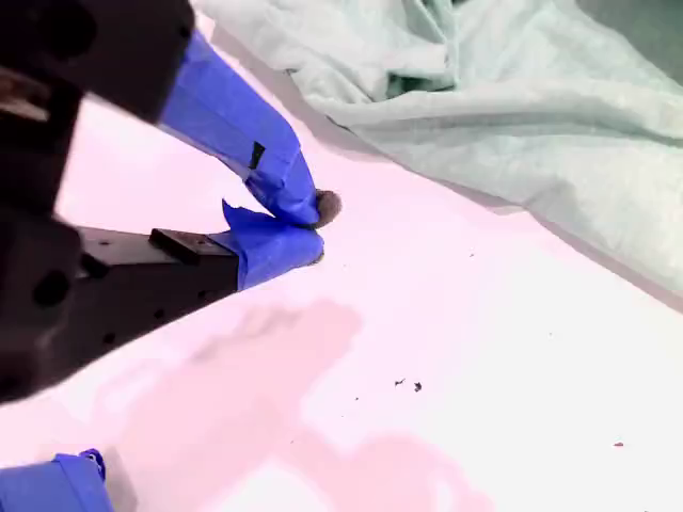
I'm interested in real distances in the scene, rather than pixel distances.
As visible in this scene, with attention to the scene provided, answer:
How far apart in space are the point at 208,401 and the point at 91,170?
0.155 meters

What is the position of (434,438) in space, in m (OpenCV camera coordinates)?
(0.026, 0.080, 0.175)

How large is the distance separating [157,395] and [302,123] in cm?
15.6

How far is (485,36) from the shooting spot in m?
0.211

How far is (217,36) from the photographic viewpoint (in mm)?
262

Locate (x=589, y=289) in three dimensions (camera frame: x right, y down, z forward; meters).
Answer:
(0.085, 0.018, 0.177)

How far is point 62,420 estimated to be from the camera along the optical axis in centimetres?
22.0

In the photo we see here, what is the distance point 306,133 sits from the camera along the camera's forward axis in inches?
9.00

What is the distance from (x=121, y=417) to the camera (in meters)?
0.212

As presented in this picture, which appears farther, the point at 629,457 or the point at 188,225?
the point at 188,225

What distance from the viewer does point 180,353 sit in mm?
214

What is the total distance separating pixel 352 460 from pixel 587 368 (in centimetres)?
9.6

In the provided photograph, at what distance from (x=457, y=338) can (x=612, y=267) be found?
6.6 centimetres

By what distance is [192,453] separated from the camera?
198 mm

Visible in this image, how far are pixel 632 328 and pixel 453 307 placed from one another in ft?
0.208

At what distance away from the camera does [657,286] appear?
0.170 metres

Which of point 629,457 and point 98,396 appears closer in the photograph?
point 629,457

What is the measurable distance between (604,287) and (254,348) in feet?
0.481

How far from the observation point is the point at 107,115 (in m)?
0.263

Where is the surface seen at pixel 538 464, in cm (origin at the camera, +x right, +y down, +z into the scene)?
(6.0, 8.4, 16.4)
